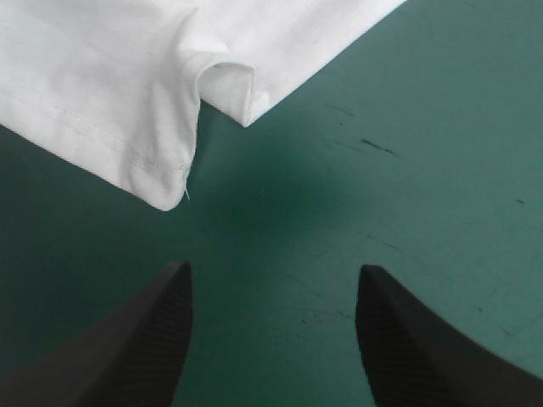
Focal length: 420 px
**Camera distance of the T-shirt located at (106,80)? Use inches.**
8.0 in.

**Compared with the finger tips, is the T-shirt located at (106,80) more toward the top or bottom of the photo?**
Top.

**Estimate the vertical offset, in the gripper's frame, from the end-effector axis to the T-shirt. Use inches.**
1.9 in up.

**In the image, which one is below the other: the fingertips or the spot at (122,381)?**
The spot at (122,381).

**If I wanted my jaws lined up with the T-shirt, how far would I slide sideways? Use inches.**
3.2 in to the left.

